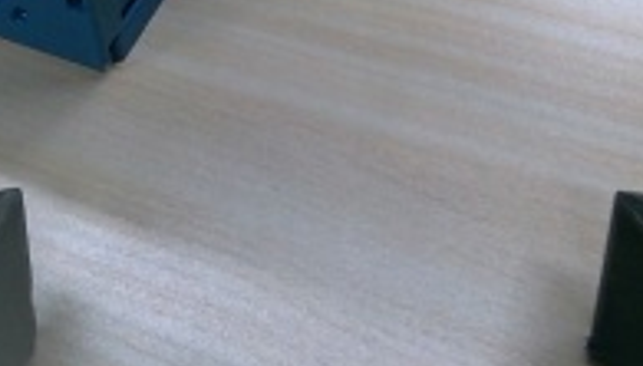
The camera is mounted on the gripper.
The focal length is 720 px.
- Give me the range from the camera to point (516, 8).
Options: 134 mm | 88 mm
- 134 mm
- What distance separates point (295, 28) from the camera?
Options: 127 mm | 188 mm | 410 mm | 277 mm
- 127 mm
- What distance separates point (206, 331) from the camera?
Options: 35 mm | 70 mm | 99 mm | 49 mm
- 99 mm
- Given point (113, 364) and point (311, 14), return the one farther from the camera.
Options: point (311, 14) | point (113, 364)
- point (311, 14)
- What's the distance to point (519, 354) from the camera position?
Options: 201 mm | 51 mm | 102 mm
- 102 mm
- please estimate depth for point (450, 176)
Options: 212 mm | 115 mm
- 115 mm
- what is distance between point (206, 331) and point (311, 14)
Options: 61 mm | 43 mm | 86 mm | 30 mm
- 61 mm
